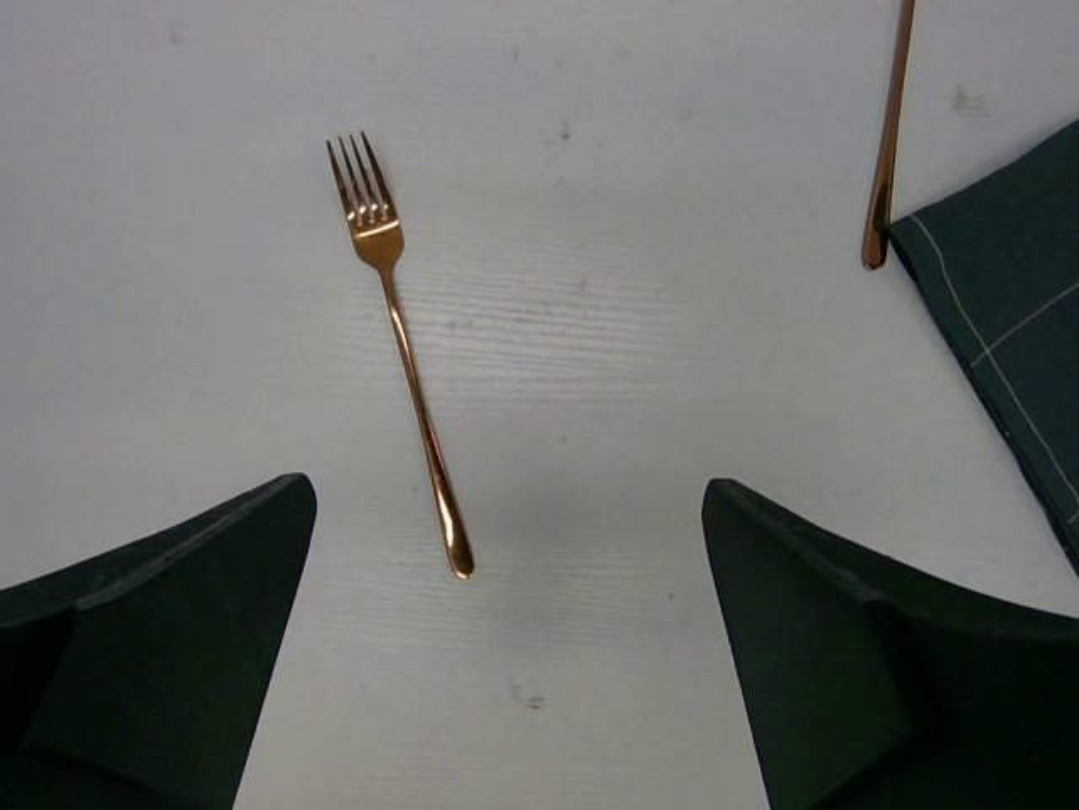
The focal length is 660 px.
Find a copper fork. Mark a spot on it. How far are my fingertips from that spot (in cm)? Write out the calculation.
Where the fingertips would meet: at (508, 491), depth ≈ 14.9 cm
Copper fork: at (402, 348), depth ≈ 31.3 cm
Forward = object depth - fingertip depth = 31.3 - 14.9 = 16.4 cm
Right of the fingertips ≈ -5.7 cm
Down from the fingertips ≈ -4.9 cm
Total distance = √(forward² + right² + down²) = √(16.4² + (-5.7)² + (-4.9)²) = 18.0 cm
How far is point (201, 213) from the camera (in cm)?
31.3
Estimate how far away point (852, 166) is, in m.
0.31
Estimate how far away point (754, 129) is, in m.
0.31
